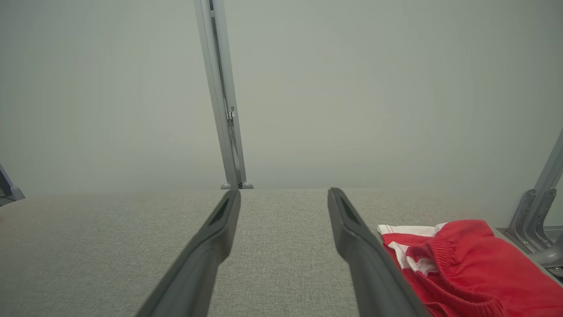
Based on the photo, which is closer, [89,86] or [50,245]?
[50,245]

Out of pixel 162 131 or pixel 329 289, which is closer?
pixel 329 289

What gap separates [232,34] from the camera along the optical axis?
0.598 meters

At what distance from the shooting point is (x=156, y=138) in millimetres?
742

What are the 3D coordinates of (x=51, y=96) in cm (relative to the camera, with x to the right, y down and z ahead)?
(-78.6, -27.2, 70.6)

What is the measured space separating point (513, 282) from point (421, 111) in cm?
54.5

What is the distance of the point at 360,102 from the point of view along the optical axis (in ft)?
2.082

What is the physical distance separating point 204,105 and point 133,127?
0.892 ft

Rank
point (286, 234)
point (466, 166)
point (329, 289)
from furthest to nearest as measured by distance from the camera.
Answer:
1. point (466, 166)
2. point (286, 234)
3. point (329, 289)

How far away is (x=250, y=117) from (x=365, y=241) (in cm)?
66.9

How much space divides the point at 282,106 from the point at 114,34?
531 mm

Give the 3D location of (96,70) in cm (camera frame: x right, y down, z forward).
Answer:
(-57.9, -33.1, 66.0)

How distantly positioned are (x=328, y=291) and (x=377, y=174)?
57.3 centimetres

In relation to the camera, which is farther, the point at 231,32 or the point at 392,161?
the point at 392,161

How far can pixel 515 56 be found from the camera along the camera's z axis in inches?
20.69

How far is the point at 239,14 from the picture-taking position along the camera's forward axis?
0.575 meters

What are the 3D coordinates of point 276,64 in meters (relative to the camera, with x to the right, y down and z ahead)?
(-0.010, -0.321, 0.619)

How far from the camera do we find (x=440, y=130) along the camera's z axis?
63.8 centimetres

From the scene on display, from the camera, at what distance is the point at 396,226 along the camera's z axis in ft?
1.119

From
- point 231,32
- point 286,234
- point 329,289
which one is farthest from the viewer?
point 231,32

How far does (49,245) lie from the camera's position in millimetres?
324

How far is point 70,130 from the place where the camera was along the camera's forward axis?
758 millimetres

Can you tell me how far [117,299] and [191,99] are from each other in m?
0.588
